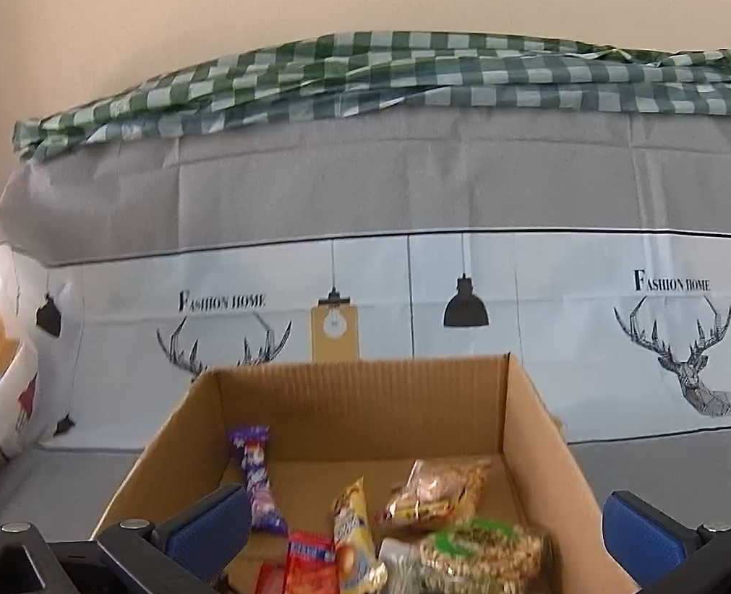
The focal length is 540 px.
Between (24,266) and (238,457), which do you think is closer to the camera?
(238,457)

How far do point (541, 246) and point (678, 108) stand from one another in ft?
1.025

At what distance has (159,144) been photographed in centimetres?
71.9

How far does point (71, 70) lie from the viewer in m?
0.857

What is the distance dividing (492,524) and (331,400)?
193 millimetres

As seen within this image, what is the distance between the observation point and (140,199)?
72.0cm

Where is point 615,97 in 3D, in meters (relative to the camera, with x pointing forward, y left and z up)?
(0.668, -0.340, 0.293)

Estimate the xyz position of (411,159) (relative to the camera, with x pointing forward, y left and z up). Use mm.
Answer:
(694, -58, 182)

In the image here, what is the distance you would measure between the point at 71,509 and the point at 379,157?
560 mm

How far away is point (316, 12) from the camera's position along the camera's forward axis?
0.822 meters

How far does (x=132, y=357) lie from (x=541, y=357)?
0.554 meters

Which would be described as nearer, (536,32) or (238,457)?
(238,457)

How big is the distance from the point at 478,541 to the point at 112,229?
648mm

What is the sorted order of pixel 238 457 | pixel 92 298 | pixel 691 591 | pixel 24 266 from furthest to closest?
pixel 92 298 > pixel 24 266 > pixel 238 457 > pixel 691 591

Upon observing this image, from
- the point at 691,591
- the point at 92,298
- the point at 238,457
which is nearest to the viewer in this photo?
the point at 691,591

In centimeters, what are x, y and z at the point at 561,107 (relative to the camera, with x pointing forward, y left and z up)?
(68.2, -26.1, 27.0)

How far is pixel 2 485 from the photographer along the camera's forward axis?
50.7 cm

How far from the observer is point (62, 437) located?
0.615m

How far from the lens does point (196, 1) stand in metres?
0.822

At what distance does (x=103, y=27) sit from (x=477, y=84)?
696mm

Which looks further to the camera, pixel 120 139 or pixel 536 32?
pixel 536 32

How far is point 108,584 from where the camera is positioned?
0.076 m

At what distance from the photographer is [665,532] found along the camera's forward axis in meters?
0.087
